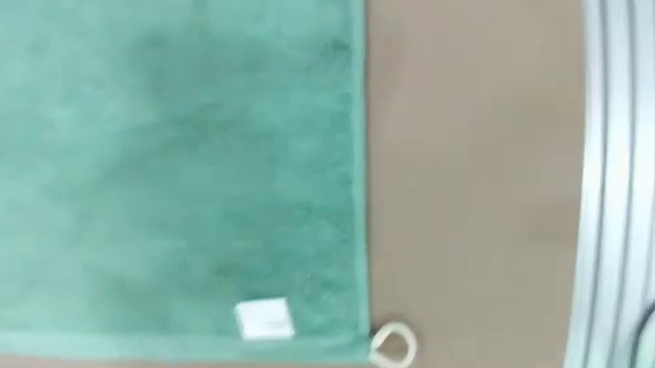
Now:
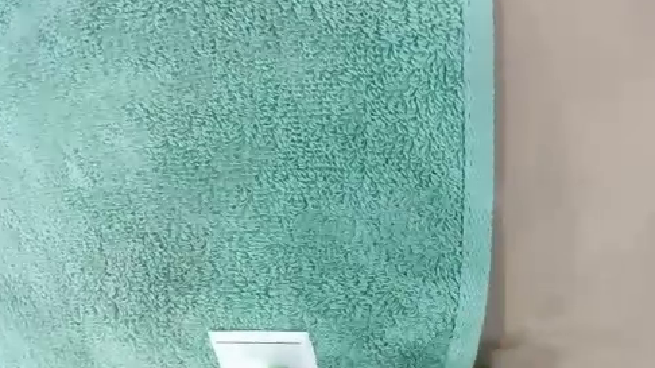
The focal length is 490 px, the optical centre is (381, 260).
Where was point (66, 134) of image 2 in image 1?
[166, 202]
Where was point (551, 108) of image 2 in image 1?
[389, 191]
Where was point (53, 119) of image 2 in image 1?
[158, 194]
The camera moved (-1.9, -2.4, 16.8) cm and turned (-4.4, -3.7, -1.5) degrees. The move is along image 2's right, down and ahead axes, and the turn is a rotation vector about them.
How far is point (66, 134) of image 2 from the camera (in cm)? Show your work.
Match in image 1: (166, 202)
Lens distortion: too large to triangulate
Depth: about 12.7 cm
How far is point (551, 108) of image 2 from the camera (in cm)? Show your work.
Match in image 1: (389, 191)
Lens distortion: too large to triangulate
Depth: about 11.6 cm
